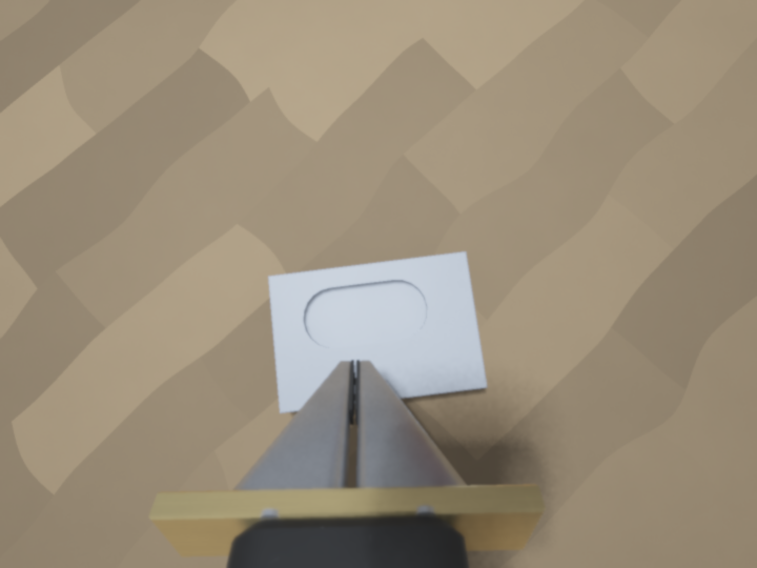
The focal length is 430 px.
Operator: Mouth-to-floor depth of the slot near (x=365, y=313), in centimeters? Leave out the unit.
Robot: 0.4
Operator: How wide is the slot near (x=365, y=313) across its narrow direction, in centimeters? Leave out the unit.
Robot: 2.4
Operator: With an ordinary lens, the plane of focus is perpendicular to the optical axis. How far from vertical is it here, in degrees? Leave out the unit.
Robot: 81
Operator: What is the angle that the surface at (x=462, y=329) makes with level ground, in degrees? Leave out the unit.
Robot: 0
